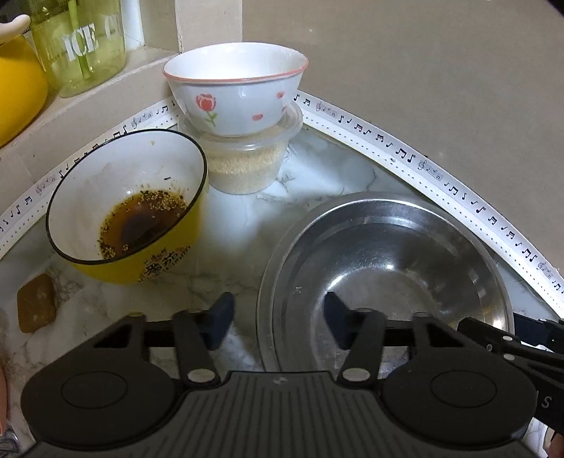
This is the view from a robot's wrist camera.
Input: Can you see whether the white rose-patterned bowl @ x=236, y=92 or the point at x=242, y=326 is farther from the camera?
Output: point at x=242, y=326
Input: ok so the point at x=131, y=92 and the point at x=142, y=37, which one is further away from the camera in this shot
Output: point at x=142, y=37
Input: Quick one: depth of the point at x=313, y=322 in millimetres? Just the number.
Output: 179
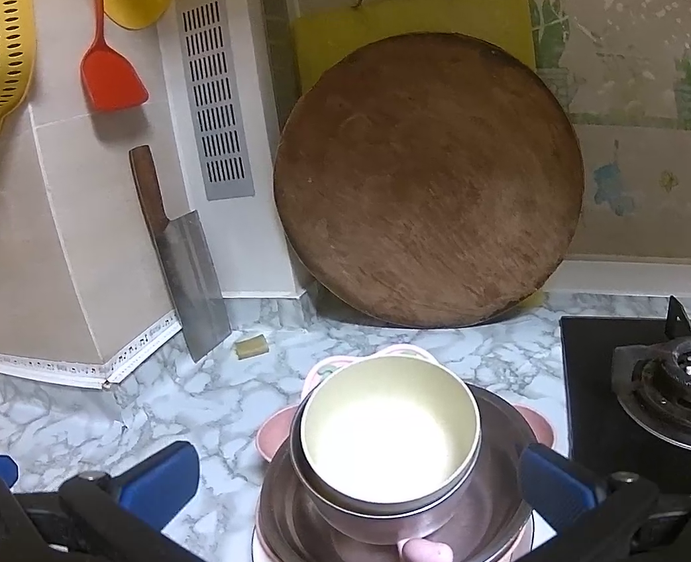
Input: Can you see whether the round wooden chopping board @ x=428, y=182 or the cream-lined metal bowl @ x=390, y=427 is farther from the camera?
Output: round wooden chopping board
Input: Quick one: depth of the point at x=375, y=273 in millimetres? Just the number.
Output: 630
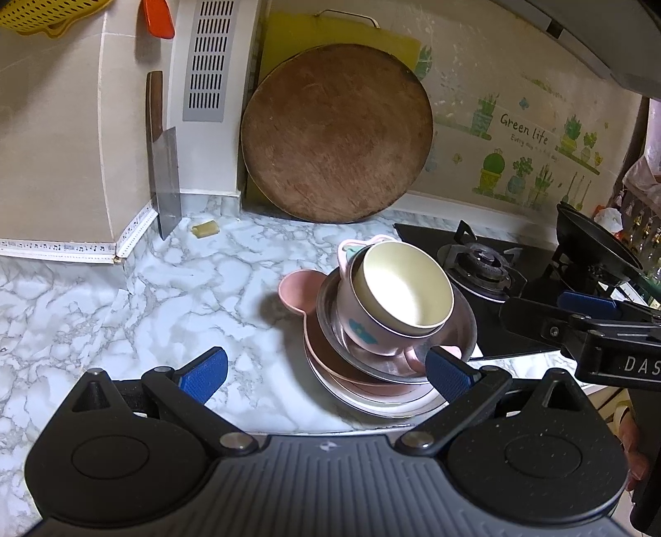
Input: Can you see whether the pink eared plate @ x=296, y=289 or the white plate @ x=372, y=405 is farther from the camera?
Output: pink eared plate
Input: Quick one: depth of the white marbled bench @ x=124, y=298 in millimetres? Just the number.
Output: 374
